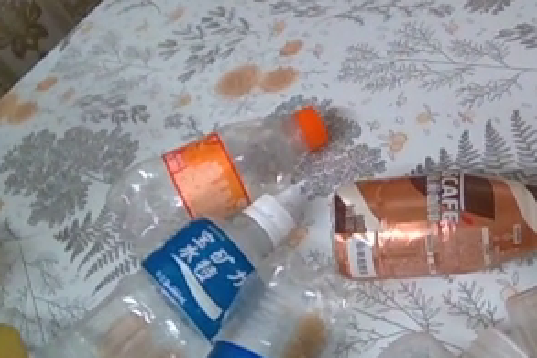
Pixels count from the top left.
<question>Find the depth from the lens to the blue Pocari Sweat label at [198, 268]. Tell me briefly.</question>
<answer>415 mm, roughly.</answer>
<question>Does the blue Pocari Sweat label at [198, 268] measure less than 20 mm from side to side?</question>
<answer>No.</answer>
